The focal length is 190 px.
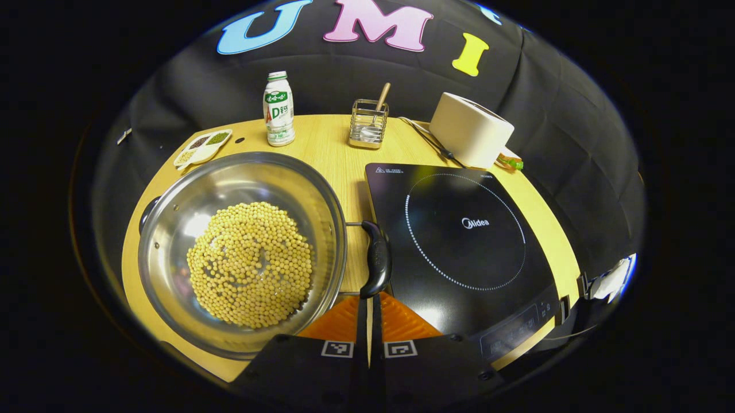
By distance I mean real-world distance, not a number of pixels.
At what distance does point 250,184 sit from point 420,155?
36.4cm

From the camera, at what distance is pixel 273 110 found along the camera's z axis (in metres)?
0.289

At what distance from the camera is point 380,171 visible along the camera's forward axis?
256mm

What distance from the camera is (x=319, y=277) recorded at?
18.2 centimetres

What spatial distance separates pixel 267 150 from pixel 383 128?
26.7cm

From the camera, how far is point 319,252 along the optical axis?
197 millimetres

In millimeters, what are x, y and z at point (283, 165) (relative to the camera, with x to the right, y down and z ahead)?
(-110, -66, 219)

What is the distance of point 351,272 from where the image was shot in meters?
0.199

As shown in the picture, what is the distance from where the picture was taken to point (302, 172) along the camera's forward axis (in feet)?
0.695

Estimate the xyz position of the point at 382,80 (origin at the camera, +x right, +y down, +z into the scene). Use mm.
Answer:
(56, -535, 512)

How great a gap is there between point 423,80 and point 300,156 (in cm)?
60.0

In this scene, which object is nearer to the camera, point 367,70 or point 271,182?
point 271,182

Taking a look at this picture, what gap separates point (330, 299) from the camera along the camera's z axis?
123mm

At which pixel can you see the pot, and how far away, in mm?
[241,252], 187 mm

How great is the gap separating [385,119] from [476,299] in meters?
0.383

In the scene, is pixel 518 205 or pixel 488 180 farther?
pixel 518 205

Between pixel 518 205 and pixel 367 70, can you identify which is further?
pixel 367 70

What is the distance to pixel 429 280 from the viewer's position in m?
0.157
